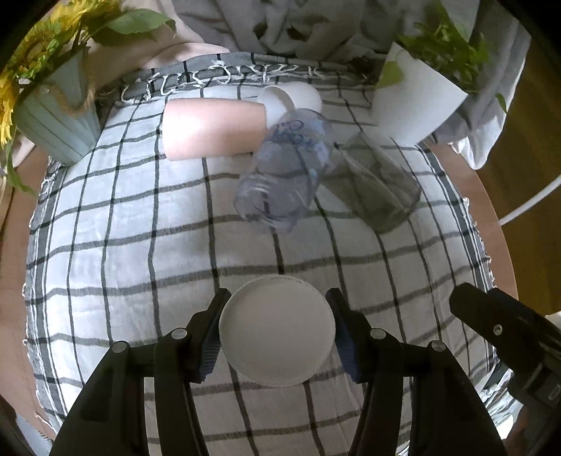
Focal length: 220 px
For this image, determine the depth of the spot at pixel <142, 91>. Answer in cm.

24.7 cm or so.

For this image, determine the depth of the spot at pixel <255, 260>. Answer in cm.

18.2 cm or so.

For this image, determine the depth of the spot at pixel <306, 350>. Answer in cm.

7.6 cm or so.

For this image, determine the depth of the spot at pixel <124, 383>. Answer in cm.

4.5 cm or so.

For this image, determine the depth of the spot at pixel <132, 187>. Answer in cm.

19.0 cm or so.

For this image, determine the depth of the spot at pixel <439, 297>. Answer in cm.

19.1 cm or so.

